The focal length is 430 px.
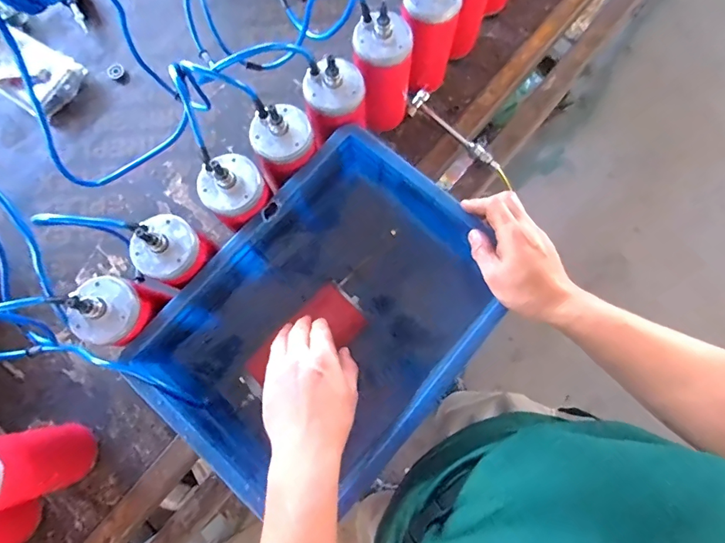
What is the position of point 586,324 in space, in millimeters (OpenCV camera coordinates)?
(218, 52, 418)

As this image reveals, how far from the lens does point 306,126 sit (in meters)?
0.514

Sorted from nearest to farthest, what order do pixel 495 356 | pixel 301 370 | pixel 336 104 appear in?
pixel 301 370 → pixel 336 104 → pixel 495 356

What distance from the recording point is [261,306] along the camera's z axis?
1.949ft

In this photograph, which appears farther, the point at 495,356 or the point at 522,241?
the point at 495,356

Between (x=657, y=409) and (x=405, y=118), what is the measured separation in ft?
1.699

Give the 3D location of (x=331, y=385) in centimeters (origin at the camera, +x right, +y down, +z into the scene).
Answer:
(-2.9, 10.8, 41.1)

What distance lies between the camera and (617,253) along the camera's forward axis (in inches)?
55.32

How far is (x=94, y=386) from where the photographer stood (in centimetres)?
62.0

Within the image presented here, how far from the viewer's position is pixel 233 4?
2.451ft

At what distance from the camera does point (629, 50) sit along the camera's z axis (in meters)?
1.481

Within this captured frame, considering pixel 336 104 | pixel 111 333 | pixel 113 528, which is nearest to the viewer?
pixel 111 333

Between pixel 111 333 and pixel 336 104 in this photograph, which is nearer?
pixel 111 333

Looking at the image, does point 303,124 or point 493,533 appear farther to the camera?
point 303,124

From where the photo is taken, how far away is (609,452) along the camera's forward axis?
0.320 m

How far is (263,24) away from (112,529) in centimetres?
79.6

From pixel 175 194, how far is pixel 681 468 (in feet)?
2.220

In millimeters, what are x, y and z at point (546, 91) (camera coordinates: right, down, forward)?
(296, -290, 691)

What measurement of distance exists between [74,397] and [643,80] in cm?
184.1

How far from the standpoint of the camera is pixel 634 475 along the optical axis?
281 mm

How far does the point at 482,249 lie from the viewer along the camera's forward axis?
1.547 feet

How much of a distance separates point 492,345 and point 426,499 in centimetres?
104.1

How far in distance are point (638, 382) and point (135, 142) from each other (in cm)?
75.2
